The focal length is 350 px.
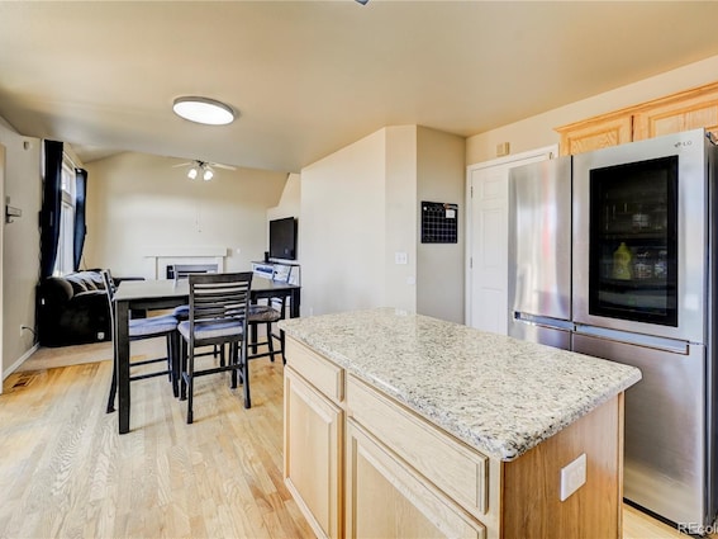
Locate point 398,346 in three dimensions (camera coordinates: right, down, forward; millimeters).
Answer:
(145, 285, 1296)

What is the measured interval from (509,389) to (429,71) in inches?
84.7

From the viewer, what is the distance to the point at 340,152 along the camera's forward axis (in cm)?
419

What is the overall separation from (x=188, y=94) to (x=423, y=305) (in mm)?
2692

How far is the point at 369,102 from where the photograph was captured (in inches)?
110

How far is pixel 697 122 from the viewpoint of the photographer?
1999mm

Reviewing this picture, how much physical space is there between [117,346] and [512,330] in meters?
2.54

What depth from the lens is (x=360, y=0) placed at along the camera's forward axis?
4.67 ft

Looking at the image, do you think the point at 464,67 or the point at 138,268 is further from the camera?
the point at 138,268

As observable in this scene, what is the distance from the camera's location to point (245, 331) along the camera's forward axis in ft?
8.72

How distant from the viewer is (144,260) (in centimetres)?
710

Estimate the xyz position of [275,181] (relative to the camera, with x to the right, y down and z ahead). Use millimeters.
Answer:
(-1890, -1976, 7890)

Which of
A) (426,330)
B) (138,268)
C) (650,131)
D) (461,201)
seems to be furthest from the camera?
(138,268)

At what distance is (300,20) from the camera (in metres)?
1.79

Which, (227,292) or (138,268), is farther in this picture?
(138,268)

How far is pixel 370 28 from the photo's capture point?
1855 millimetres

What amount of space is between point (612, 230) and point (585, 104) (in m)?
1.58

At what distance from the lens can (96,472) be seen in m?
1.87

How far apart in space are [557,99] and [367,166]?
1749mm

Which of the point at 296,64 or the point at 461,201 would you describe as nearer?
the point at 296,64

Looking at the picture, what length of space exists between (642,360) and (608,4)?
1.70 metres

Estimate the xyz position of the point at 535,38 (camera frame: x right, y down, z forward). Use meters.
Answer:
(0.98, -1.29, 1.97)

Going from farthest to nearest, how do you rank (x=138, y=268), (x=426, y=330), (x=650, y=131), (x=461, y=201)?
(x=138, y=268) > (x=461, y=201) > (x=650, y=131) > (x=426, y=330)
